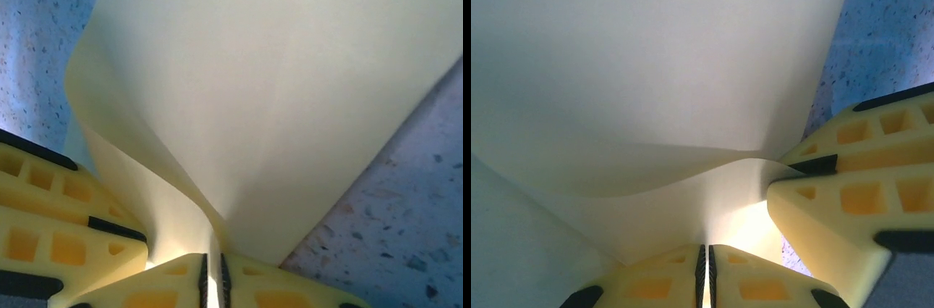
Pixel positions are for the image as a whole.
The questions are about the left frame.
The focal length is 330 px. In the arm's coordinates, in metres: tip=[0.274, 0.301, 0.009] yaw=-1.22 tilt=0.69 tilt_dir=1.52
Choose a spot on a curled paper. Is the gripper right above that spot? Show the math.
Curled paper: at (292, 70)
Going straight down, the gripper lands at: (216, 268)
Error right in the image: about 0.021 m
Error up in the image: about 0.055 m
Image right, in the arm's axes = (cos(yaw), sin(yaw)) = (cos(-1.22), sin(-1.22)) = (0.344, -0.939)
Image up, in the arm's axes = (-sin(yaw), cos(yaw)) = (0.939, 0.344)
Move = error right * image right + error up * image up = 0.021 * (0.344, -0.939) + 0.055 * (0.939, 0.344) = (0.059, -0.001) m
New position = tip + move = (0.274, 0.301) + (0.059, -0.001) = (0.333, 0.300) m
Length of the move = sqrt(0.059^2 + (-0.001)^2) = 0.059 m
Lined up (within 0.02 m)? 0.059 >= 0.02, so no
